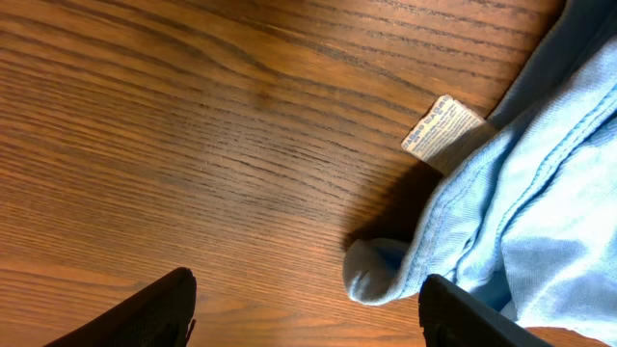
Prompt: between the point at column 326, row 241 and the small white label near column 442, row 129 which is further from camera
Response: As for the point at column 326, row 241 and the small white label near column 442, row 129, the farther away is the point at column 326, row 241.

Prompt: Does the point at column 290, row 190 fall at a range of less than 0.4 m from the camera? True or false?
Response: True

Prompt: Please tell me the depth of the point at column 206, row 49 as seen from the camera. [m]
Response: Looking through the camera, the point at column 206, row 49 is about 0.110 m away.

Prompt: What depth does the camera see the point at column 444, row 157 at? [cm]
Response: The range from the camera to the point at column 444, row 157 is 13.2 cm.

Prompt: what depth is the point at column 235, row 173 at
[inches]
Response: The range from the camera to the point at column 235, row 173 is 5.5 in.

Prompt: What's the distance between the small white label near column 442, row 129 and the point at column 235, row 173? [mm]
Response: Going straight from the small white label near column 442, row 129 to the point at column 235, row 173 covers 90 mm.

